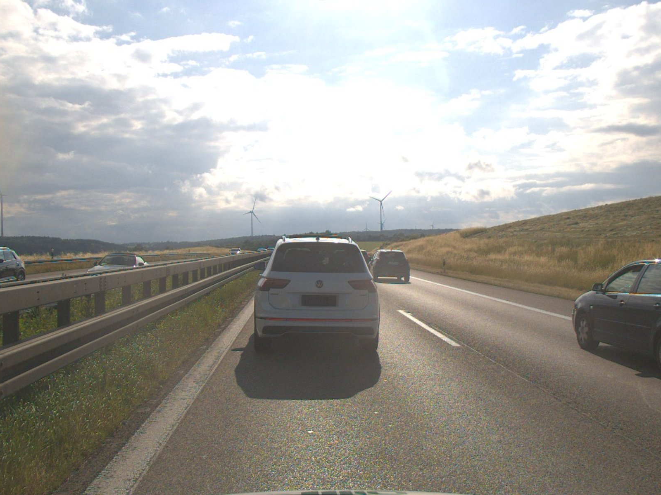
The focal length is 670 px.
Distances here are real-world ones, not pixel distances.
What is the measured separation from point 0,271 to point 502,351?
19637 millimetres

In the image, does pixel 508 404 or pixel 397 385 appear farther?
pixel 397 385

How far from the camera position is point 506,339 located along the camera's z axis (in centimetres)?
1154

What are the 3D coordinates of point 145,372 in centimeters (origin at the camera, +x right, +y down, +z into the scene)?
(-203, 131, 730)

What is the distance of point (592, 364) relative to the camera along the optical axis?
359 inches

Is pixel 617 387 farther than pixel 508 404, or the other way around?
pixel 617 387

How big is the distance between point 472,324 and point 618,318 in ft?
14.2

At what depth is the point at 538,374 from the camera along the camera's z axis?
838cm

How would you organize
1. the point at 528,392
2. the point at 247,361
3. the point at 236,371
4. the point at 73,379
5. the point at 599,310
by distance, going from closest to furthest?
the point at 73,379
the point at 528,392
the point at 236,371
the point at 247,361
the point at 599,310

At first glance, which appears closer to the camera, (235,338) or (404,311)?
(235,338)

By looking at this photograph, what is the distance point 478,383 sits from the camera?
7604 millimetres

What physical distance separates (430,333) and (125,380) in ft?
22.2

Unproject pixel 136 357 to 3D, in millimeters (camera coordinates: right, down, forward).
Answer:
(-2152, 1167, 7385)

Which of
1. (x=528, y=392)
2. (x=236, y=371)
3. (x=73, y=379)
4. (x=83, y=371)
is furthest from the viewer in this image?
(x=236, y=371)

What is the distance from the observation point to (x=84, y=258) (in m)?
50.2

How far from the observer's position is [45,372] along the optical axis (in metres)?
5.35

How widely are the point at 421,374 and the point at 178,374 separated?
2.96m

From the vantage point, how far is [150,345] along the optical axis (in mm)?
8357

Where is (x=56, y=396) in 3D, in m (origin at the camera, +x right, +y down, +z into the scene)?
(-2.21, 1.14, 5.34)

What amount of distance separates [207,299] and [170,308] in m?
3.52

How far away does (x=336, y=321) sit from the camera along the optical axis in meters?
8.79

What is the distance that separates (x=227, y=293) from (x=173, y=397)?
9.87m

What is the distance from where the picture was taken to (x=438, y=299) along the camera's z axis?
20.4 metres
